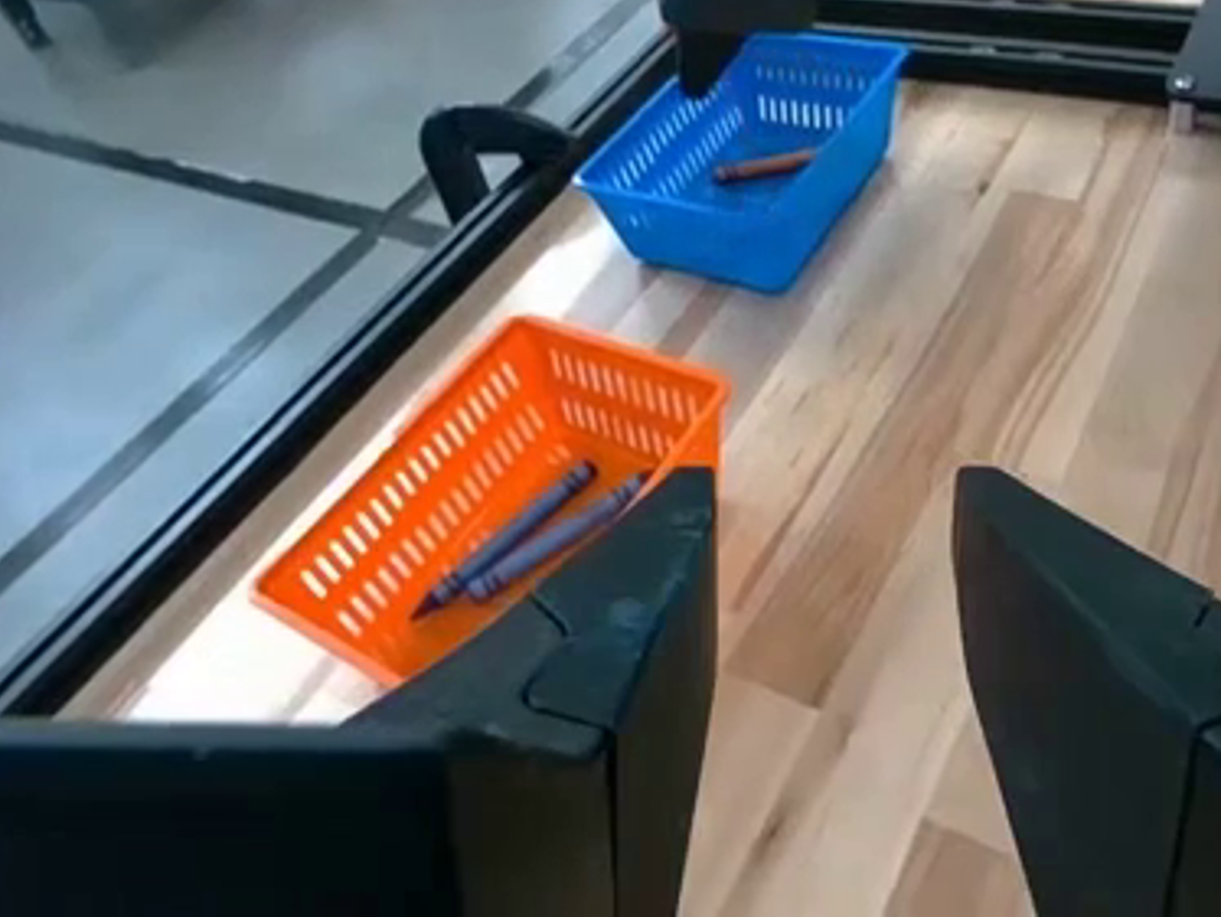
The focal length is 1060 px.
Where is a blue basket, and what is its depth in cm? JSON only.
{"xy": [804, 89], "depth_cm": 58.6}
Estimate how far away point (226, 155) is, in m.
2.667
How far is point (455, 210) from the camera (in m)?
0.658
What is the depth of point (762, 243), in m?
0.479
